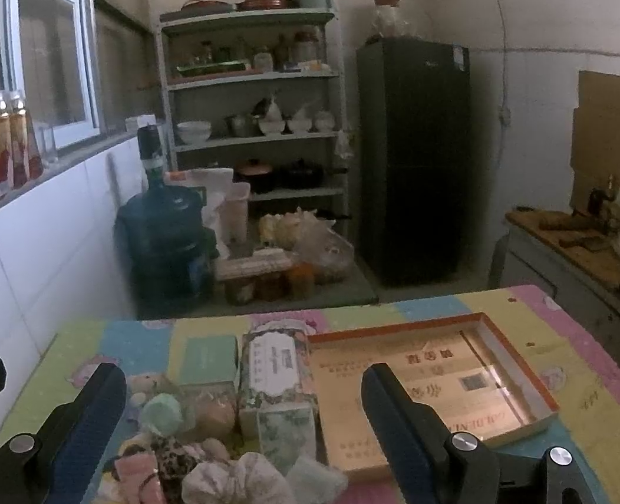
Operator: Which one is less deep in the scene, pixel (344, 360) or pixel (487, 136)?
Robot: Pixel (344, 360).
Operator: What depth would a depth sensor at the camera report for pixel (509, 101)? Give it in feet. A rough figure will do. Spell it out.
Robot: Six feet.
Operator: From where this photo was taken, how far away is pixel (358, 162)? Give it in feet. A rough figure will do. Spell it out.
Robot: Eight feet.
Operator: Camera-to-pixel (463, 255) range? Give it in feet. A rough figure will do. Spell it out.
Robot: Eight feet.
Operator: Compute the depth of pixel (138, 53) in camera coordinates. Give it in feet. A rough figure will do. Spell it out.
Robot: Six feet.
Operator: I'm checking: pixel (83, 414) further than 0.5 feet from the camera? (yes/no)
Robot: No.
